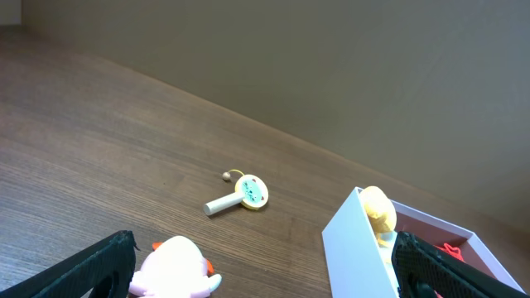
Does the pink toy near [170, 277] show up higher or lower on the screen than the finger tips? Lower.
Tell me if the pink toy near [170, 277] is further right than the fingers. Nope.
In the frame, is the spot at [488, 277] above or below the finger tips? Below.
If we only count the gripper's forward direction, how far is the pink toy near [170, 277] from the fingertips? 2.8 in.
